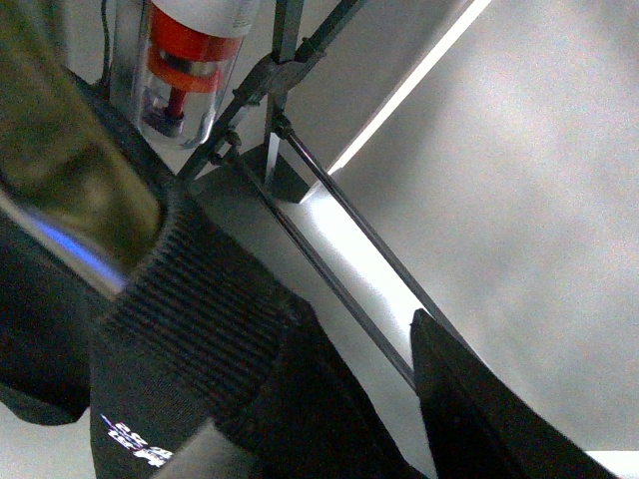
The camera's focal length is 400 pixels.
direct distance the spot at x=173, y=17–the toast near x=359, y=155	not in this picture
